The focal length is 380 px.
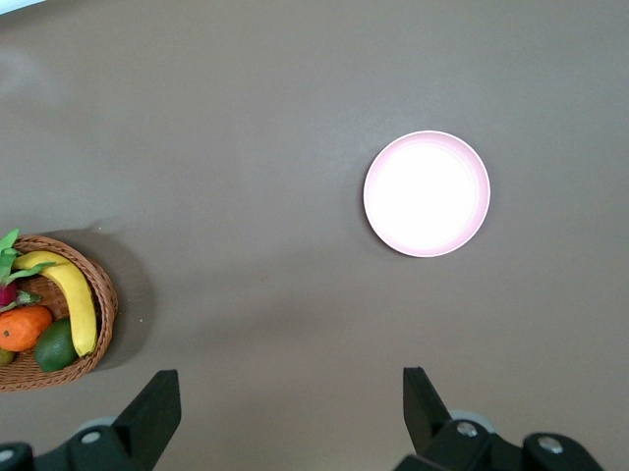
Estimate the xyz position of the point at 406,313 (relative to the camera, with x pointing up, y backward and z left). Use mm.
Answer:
(-128, -634, -149)

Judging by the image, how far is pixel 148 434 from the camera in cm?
12.1

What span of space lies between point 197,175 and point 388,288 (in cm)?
36.6

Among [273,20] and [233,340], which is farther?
[233,340]

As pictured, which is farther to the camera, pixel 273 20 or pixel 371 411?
pixel 371 411

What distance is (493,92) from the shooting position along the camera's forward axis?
1.939 ft

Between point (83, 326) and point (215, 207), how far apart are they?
0.272 meters

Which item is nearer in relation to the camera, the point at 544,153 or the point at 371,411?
the point at 544,153

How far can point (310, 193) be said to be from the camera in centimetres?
61.8

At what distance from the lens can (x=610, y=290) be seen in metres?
0.618

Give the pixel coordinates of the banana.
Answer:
(73, 299)

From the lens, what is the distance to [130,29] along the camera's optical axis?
1.965 feet

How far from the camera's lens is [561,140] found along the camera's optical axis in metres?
0.595

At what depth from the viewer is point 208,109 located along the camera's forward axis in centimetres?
60.8

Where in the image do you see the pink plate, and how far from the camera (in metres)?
(428, 192), 0.603 metres

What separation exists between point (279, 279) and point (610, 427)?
0.617 m

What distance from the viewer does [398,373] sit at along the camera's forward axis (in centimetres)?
64.5

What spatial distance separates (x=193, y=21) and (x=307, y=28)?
0.592 ft

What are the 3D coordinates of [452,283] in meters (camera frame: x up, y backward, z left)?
(-0.076, -0.626, -0.224)
